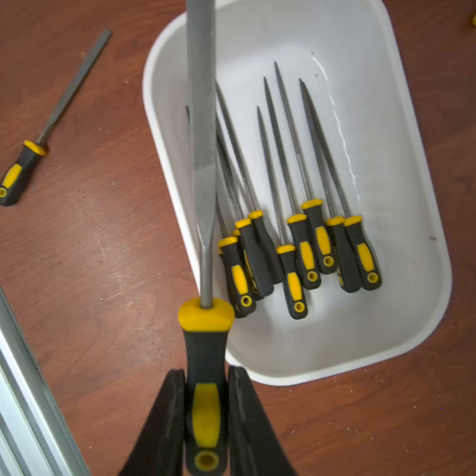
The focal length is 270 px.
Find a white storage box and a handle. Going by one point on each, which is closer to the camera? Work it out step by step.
White storage box: pixel (330, 40), depth ≈ 21.3 cm
Handle: pixel (10, 189), depth ≈ 23.7 cm
Compare the depths: 21.3 < 23.7
Answer: white storage box
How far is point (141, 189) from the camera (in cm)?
24.5
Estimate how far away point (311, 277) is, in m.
0.230
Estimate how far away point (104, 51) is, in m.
0.236
